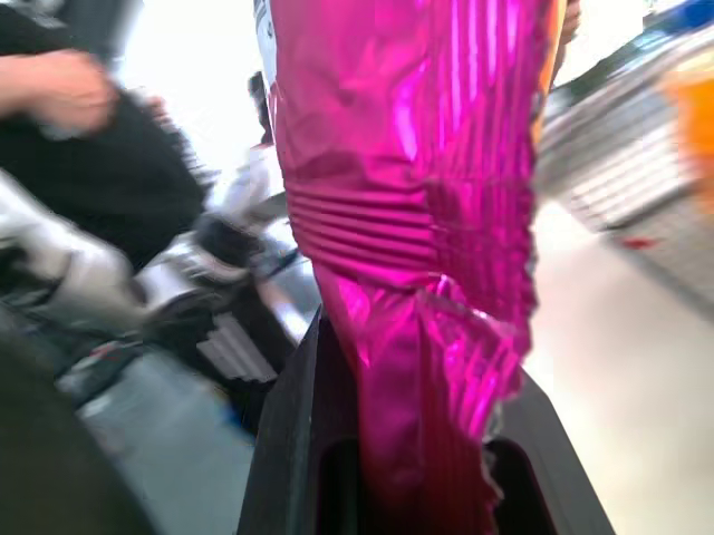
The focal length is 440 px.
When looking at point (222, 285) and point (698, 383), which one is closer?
point (698, 383)

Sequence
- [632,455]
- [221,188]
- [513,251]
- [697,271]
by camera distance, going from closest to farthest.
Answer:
[513,251]
[632,455]
[697,271]
[221,188]

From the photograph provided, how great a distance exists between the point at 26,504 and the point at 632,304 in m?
0.381

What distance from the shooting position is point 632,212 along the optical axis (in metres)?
0.391

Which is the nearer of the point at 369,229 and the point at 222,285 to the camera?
the point at 369,229

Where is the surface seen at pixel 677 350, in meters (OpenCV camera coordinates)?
(0.201, 0.053, 0.269)

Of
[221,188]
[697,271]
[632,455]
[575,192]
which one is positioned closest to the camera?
[632,455]

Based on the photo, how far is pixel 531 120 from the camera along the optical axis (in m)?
0.058

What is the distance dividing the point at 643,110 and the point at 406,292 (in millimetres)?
597

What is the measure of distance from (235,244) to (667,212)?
370 millimetres

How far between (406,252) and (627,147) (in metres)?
0.525

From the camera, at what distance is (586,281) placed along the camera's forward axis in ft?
1.170

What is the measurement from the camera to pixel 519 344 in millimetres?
61

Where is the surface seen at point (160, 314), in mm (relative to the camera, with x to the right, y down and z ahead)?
(-166, 43, 378)

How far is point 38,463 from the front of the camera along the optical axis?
0.224m

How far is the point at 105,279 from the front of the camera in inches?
13.70

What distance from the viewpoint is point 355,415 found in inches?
2.44

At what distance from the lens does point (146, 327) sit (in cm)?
37.4

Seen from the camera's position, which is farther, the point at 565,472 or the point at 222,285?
the point at 222,285

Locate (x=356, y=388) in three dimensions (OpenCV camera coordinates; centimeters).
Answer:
(0.1, 1.8, 6.4)

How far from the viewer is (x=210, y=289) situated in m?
0.395

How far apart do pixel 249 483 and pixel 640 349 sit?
302 millimetres

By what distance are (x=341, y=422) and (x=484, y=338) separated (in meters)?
0.023
